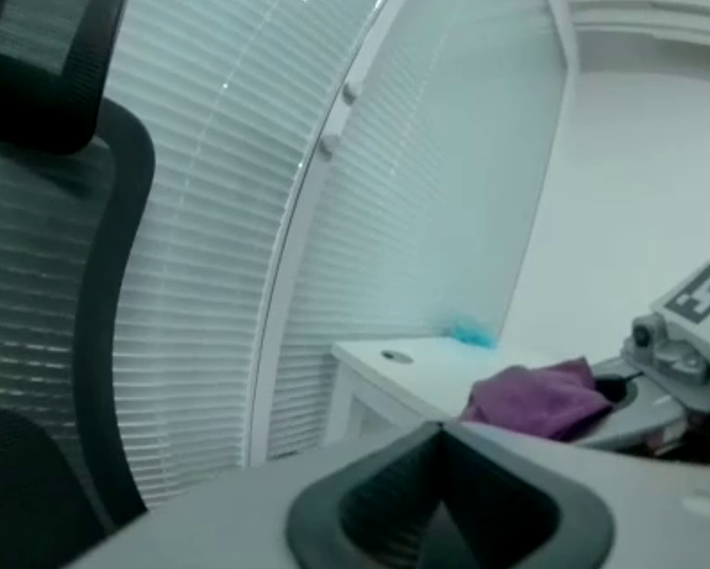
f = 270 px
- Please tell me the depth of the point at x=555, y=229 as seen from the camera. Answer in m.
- 1.037 metres.
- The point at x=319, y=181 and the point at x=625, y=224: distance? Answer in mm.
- 1327 millimetres.
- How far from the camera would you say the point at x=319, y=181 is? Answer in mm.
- 442 millimetres.
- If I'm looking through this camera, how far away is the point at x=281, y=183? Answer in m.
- 0.427 metres.
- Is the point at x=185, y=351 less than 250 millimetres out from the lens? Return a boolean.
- False
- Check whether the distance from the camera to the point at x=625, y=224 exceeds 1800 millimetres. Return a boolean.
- False
